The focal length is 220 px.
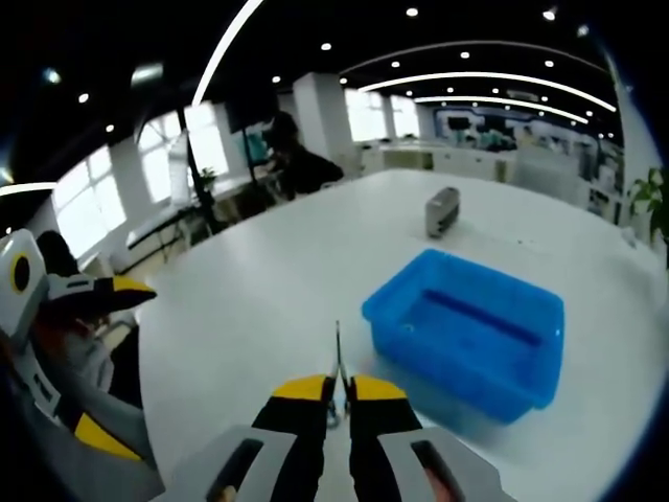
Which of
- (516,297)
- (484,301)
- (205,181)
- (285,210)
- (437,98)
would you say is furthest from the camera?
(437,98)

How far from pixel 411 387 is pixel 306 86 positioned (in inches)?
159.97

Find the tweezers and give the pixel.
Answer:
(339, 363)

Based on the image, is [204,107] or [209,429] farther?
[204,107]

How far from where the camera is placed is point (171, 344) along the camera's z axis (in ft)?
0.77

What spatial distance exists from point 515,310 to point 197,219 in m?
2.03

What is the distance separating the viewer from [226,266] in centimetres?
40.8

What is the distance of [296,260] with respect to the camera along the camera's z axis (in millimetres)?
377

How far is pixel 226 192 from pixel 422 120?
18.304 ft

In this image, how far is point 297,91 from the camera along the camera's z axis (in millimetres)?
2921

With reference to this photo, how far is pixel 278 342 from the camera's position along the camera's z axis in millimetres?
228

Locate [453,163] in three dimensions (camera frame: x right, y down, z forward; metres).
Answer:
(1.298, -1.147, 2.047)

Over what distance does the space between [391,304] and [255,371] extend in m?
0.15

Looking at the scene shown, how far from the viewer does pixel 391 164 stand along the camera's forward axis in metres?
2.87

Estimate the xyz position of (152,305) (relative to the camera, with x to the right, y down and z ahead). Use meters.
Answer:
(-0.373, 0.080, 0.325)

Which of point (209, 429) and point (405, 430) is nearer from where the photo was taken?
point (405, 430)

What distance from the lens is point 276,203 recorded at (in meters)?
2.19

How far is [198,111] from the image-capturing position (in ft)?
8.81
